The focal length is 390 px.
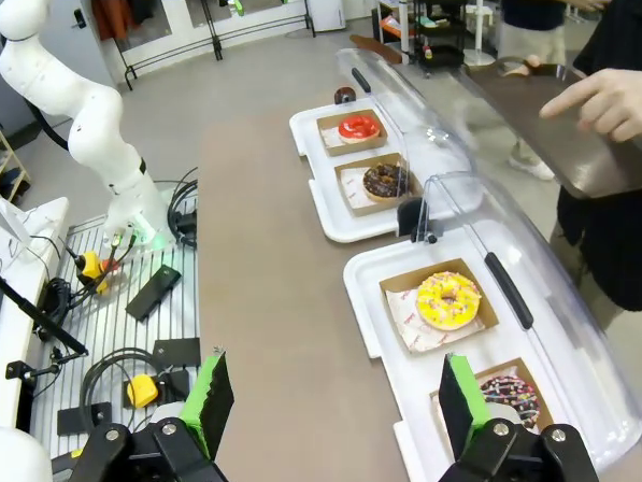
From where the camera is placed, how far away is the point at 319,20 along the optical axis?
3717mm

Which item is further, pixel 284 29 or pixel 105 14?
pixel 284 29

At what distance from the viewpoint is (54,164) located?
291.3cm

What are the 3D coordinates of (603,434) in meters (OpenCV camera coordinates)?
(0.391, 0.261, 0.388)

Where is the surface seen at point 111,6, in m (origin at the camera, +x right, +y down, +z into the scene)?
(-2.066, -2.345, 2.995)

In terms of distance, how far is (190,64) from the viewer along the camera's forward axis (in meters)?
3.775

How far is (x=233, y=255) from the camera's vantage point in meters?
0.707

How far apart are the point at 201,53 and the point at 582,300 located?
4.393 meters

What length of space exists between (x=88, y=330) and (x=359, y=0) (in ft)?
13.686

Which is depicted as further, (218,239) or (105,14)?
(105,14)

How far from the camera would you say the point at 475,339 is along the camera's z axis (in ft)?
1.723

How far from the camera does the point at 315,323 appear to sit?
592mm

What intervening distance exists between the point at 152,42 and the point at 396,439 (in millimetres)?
4461

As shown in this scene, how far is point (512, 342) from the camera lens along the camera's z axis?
1.679 ft

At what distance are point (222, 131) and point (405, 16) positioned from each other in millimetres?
2438

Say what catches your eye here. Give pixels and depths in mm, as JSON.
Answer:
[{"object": "sprinkled donut", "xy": [513, 394], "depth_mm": 431}]

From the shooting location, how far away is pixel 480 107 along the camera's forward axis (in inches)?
97.61

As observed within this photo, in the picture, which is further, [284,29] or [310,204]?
[284,29]
